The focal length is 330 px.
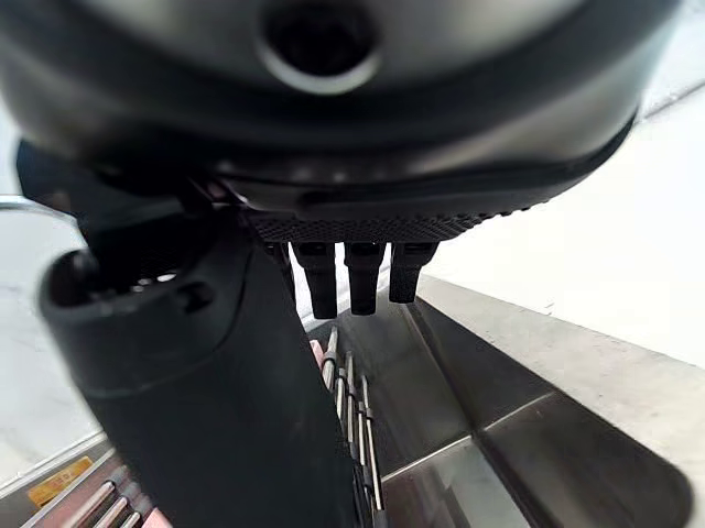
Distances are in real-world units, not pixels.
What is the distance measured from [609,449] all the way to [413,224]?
0.060 metres

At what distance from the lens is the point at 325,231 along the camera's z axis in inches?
3.27

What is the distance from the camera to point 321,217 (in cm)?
7.0

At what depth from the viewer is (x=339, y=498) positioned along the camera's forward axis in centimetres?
8.0

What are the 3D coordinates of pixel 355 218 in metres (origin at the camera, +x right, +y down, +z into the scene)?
(0.001, -0.012, 0.071)

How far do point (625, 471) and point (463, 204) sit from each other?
0.058m

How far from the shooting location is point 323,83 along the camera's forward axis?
4.7cm

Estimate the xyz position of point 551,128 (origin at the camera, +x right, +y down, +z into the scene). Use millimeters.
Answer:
(33, -24, 55)

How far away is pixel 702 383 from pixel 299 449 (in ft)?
0.261

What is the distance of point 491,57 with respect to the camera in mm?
46

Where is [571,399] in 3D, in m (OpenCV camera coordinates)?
(0.047, 0.027, 0.072)

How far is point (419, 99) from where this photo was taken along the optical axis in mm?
50

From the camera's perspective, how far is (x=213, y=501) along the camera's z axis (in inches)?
2.41

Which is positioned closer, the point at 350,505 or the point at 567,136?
the point at 567,136

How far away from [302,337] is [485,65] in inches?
2.31

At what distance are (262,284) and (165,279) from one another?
0.056 feet

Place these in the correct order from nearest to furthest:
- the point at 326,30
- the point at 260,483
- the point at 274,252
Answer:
1. the point at 326,30
2. the point at 260,483
3. the point at 274,252

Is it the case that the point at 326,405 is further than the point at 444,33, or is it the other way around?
the point at 326,405

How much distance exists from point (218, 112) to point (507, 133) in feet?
0.148

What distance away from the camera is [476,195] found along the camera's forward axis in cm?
6.4

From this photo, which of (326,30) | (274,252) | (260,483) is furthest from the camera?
(274,252)

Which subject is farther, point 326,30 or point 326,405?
point 326,405

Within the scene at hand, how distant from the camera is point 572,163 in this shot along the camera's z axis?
6.1 centimetres
